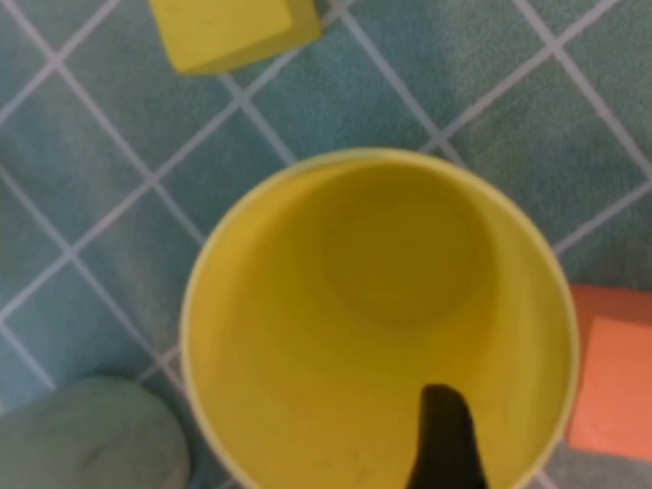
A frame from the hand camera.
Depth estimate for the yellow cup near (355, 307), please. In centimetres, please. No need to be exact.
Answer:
around 21 cm
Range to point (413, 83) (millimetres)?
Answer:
around 205 mm
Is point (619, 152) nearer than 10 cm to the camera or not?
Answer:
no
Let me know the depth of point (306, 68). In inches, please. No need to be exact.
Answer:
around 8 in
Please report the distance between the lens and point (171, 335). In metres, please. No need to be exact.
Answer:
around 0.23 m
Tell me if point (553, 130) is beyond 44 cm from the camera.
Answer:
no
